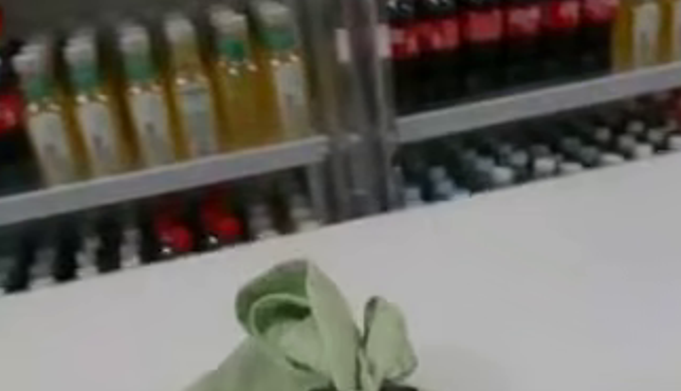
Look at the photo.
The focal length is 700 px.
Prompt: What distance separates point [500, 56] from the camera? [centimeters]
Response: 117 cm

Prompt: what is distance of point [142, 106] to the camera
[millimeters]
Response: 1024 mm

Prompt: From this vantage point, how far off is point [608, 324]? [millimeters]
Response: 404 mm

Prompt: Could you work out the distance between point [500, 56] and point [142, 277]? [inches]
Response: 32 in

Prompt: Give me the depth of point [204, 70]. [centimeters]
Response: 106 cm

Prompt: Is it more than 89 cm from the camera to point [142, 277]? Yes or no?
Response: no

